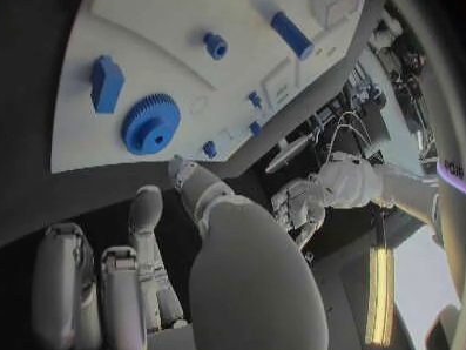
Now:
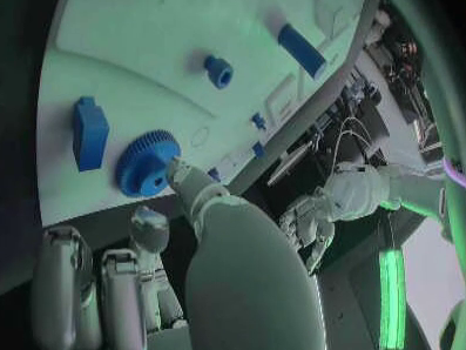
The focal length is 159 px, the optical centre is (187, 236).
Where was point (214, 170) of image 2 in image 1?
[211, 143]
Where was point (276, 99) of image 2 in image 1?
[272, 81]
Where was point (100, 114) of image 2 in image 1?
[117, 69]
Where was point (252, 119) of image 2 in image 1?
[249, 97]
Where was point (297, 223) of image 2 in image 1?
[289, 205]
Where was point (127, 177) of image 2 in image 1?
[131, 134]
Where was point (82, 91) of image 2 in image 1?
[103, 50]
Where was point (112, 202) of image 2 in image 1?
[116, 158]
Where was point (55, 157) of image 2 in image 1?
[73, 105]
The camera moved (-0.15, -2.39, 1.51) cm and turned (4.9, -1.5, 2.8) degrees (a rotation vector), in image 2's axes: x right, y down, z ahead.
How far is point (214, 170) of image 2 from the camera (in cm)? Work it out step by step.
Same point in image 1: (211, 143)
Lens distortion: too large to triangulate
Depth by eye ≈ 24.5 cm
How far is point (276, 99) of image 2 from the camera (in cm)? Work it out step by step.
Same point in image 1: (272, 81)
Lens distortion: too large to triangulate
Depth by eye ≈ 16.8 cm
